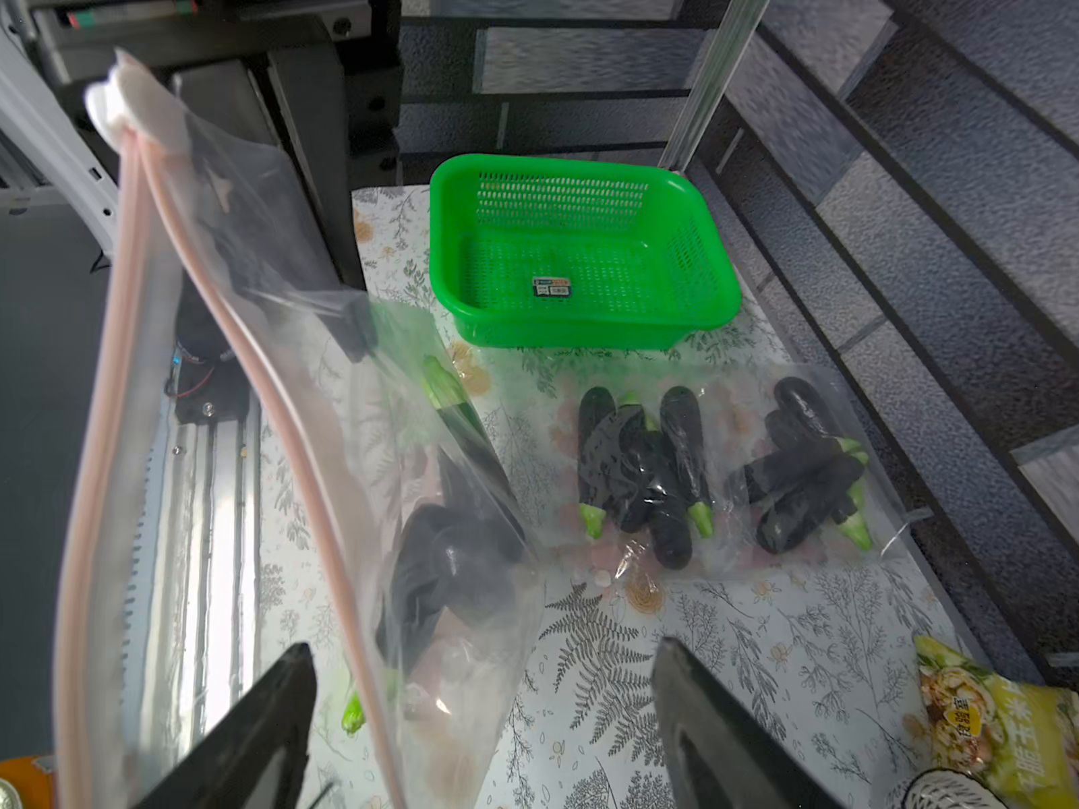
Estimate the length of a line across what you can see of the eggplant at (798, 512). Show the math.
Actual span: about 14.5 cm
Opposite edges: (762, 547), (855, 458)
Span in the image = sqrt((855 - 762)^2 + (547 - 458)^2) = 129 px
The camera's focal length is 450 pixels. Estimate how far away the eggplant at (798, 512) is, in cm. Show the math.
Depth = focal length * actual span / span in the image = 450 * 14.5 / 129 = 50.6 cm
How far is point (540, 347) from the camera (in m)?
0.593
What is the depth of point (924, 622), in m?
0.489
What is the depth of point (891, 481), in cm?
57.4
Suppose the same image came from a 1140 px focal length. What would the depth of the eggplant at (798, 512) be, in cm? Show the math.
Depth = focal length * actual span / span in the image = 1140 * 14.5 / 129 = 128.1 cm
